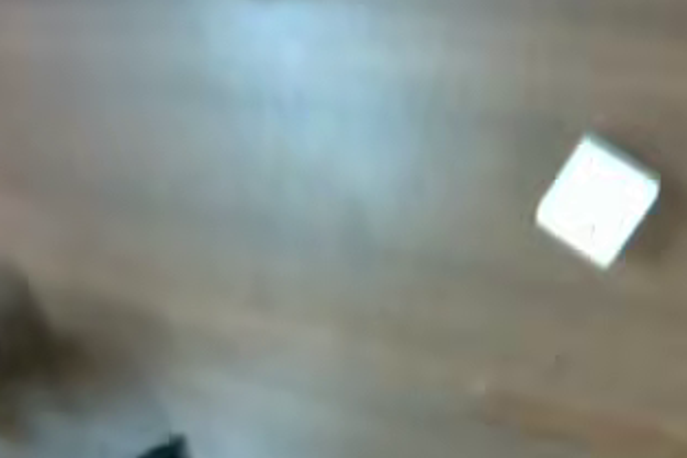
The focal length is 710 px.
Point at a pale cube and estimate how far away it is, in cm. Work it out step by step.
Position in the image: (595, 196)
Endpoints: (556, 173), (637, 226)
Size in pixels = sqrt((637 - 556)^2 + (226 - 173)^2) = 97 px
Real size: about 3.1 cm
Depth = focal length * real size / size in pixels = 710 * 3.1 / 97 = 22.7 cm
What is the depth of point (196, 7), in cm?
31.1
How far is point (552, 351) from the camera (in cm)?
27.2
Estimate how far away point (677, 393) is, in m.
0.259
